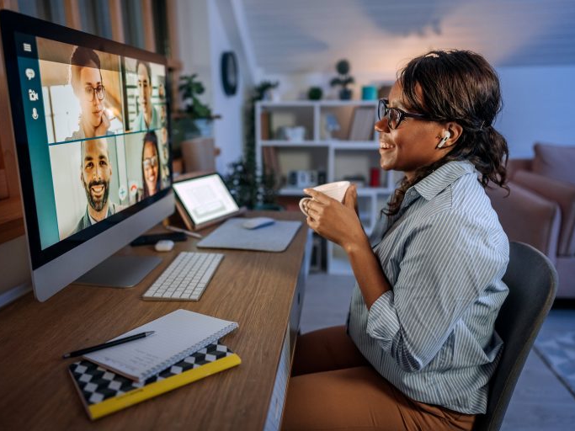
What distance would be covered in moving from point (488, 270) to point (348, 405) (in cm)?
40

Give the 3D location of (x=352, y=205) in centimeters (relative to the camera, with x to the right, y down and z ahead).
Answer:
(17, -2, 112)

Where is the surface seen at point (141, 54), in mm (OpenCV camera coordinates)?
(-389, -429, 1154)

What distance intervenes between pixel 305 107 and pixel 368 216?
1032 millimetres

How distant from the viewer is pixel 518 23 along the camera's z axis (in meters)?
3.07

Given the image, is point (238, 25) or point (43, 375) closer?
point (43, 375)

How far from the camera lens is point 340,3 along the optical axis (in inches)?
117

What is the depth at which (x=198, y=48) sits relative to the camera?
2.53 m

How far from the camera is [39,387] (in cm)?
66

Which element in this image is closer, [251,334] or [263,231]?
[251,334]

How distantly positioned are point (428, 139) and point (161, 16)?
2.06 m

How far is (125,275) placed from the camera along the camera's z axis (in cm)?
107

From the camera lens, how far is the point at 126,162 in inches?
43.2

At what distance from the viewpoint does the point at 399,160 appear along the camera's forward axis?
1.02 m

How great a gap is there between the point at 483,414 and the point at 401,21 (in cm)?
286

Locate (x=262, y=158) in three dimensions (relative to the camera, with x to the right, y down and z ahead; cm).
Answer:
(-20, -44, 337)

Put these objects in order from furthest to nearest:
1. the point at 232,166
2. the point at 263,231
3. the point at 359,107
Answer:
the point at 359,107 → the point at 232,166 → the point at 263,231

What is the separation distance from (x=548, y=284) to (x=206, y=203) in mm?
1121

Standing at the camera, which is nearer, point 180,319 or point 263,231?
point 180,319

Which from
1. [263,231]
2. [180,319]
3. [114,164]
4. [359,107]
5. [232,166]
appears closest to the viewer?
[180,319]

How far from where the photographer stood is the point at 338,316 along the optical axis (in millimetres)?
2438

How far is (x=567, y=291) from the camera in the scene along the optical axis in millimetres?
2421

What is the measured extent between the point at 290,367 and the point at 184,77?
1811 millimetres
